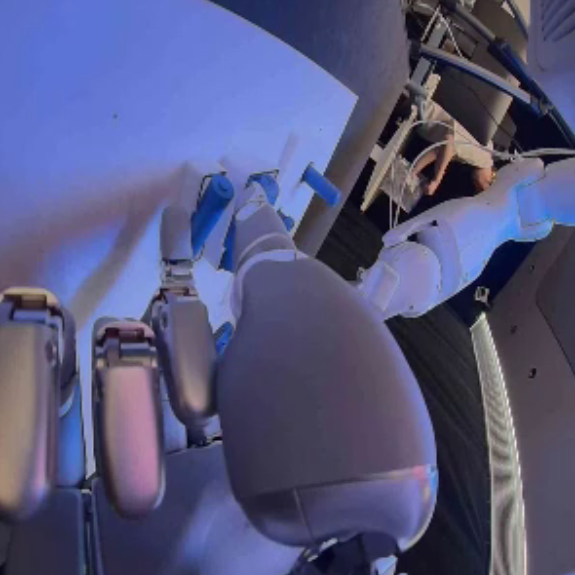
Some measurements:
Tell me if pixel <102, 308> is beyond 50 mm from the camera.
yes

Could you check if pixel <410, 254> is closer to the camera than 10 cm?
no

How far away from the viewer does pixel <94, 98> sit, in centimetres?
6.2 cm

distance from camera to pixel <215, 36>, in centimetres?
9.1 cm

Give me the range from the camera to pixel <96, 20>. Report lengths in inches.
1.9 in

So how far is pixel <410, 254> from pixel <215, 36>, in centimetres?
34.0 cm

